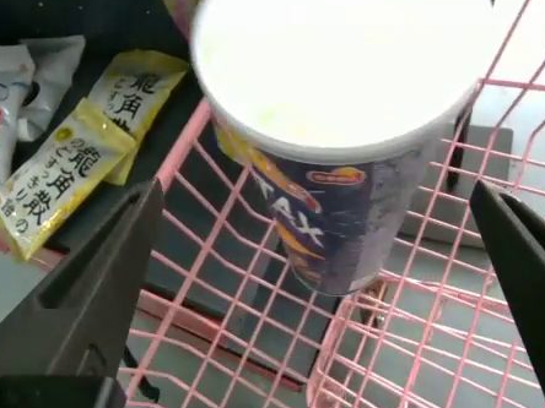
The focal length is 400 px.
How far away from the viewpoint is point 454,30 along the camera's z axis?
8.9 centimetres

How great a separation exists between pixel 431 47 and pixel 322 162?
35 millimetres

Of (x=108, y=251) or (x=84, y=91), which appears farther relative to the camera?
(x=84, y=91)

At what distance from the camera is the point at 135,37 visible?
1.804 ft

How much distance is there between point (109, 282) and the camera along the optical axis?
85mm

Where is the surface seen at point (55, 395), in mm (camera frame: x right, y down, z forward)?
(-33, 29, 62)

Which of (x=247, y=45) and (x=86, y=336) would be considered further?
(x=247, y=45)

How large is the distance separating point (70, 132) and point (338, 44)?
517 millimetres

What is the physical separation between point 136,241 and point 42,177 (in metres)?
0.477

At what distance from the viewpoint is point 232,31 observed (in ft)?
0.325

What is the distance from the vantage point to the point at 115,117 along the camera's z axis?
51.8 cm

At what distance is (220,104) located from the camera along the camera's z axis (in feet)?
0.309

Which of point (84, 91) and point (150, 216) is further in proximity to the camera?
point (84, 91)

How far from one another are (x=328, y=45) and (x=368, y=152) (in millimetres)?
26

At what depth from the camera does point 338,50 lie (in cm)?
9.1

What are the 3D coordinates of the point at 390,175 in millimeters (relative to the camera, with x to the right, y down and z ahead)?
(32, -7, 106)

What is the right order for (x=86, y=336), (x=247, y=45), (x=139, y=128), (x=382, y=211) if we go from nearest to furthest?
(x=86, y=336) < (x=247, y=45) < (x=382, y=211) < (x=139, y=128)

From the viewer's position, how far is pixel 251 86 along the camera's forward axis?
93 millimetres

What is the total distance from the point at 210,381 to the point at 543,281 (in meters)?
0.901

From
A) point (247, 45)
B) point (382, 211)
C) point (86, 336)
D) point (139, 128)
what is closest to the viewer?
point (86, 336)

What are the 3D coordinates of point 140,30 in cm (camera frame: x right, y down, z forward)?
(-17.1, -22.6, 53.0)

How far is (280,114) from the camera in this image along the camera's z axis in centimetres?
8.9
